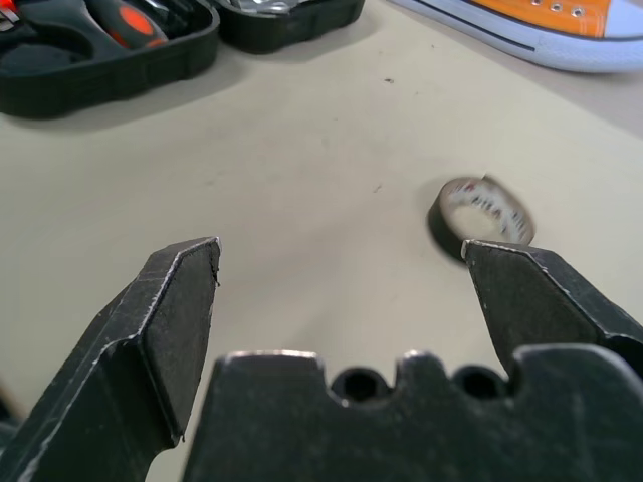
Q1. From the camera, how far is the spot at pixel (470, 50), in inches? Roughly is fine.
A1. That's 15 inches.

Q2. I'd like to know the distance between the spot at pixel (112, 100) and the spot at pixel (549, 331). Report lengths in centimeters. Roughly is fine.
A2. Approximately 27 centimeters.

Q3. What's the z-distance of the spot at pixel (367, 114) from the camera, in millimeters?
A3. The camera is 295 millimeters from the spot at pixel (367, 114).

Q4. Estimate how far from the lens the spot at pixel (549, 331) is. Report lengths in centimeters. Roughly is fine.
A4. I'd estimate 7 centimeters.

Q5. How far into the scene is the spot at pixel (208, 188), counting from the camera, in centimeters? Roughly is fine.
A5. Estimated at 22 centimeters.

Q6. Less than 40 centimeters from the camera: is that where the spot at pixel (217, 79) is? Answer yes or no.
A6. Yes.

